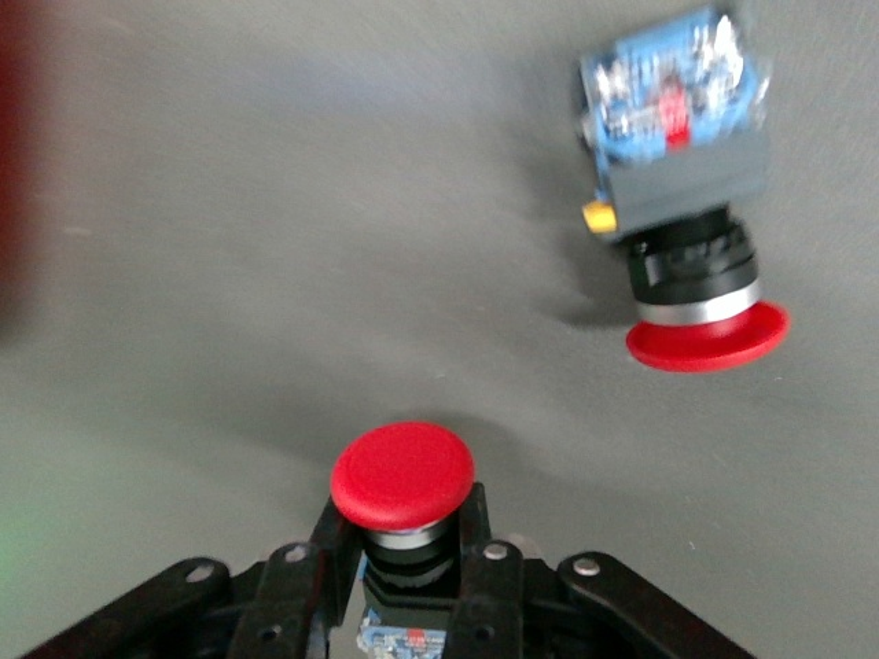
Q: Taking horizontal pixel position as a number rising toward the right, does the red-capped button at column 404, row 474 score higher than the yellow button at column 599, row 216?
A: No
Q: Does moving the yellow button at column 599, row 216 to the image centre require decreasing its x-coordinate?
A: Yes
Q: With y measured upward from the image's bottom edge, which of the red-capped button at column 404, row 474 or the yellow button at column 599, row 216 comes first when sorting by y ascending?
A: The red-capped button
